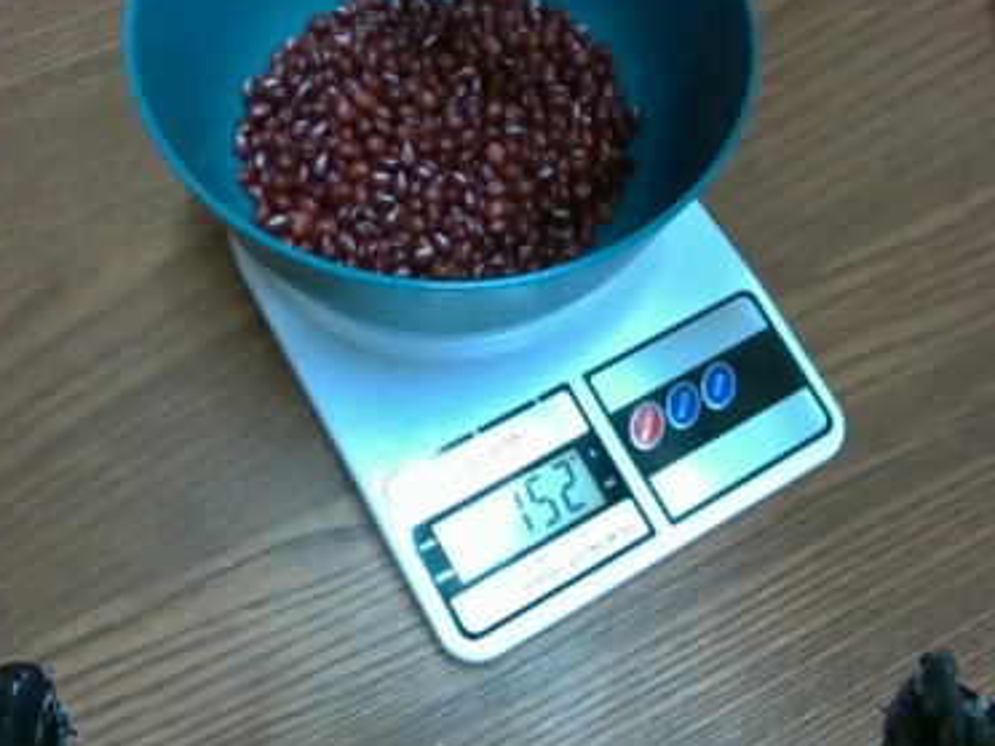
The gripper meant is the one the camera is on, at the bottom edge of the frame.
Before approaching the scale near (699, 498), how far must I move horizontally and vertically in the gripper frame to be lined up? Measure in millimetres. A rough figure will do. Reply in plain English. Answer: Move the gripper 67 mm right and 74 mm down.
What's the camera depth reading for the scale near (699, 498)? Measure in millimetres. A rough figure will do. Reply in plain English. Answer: I'd say 274 mm.
